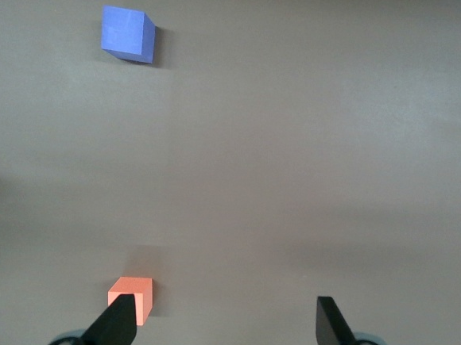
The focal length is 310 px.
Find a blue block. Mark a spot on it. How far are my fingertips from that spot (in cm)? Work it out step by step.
Where the fingertips would meet: pixel (228, 301), depth ≈ 16.4 cm
Blue block: pixel (128, 40), depth ≈ 45.3 cm
Forward = object depth - fingertip depth = 45.3 - 16.4 = 28.9 cm
Right of the fingertips ≈ -16.9 cm
Down from the fingertips ≈ -28.3 cm
Straight-line distance = √(forward² + right² + down²) = √(28.9² + (-16.9)² + (-28.3)²) = 43.8 cm
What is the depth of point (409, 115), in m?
0.55
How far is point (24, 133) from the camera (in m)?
0.53
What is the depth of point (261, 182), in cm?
56.2
